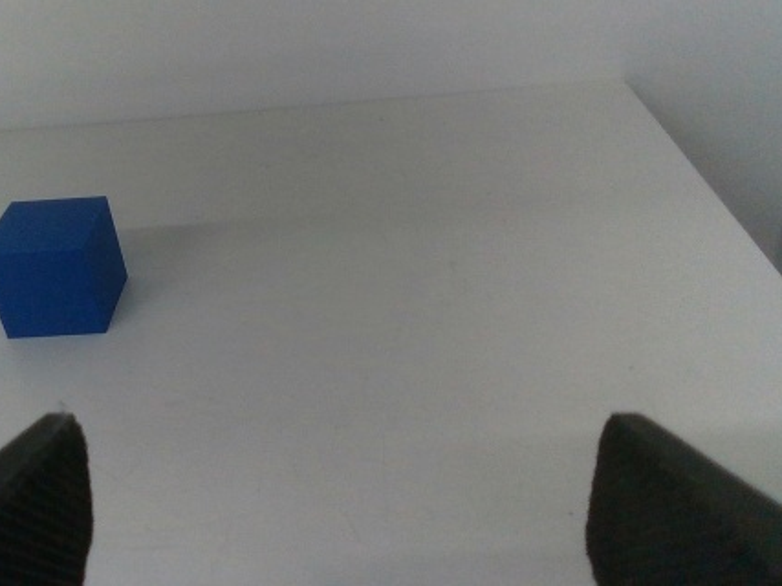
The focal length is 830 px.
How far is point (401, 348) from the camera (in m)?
0.39
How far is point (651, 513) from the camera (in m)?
0.10
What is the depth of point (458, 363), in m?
0.37
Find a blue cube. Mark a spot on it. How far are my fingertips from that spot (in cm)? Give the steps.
Where the fingertips would meet: pixel (343, 475), depth ≈ 11.9 cm
Blue cube: pixel (50, 253), depth ≈ 38.9 cm
Ahead = object depth - fingertip depth = 38.9 - 11.9 = 27.0 cm
Right of the fingertips ≈ -12.2 cm
Down from the fingertips ≈ -3.2 cm
Straight-line distance = √(ahead² + right² + down²) = √(27.0² + (-12.2)² + (-3.2)²) = 29.8 cm
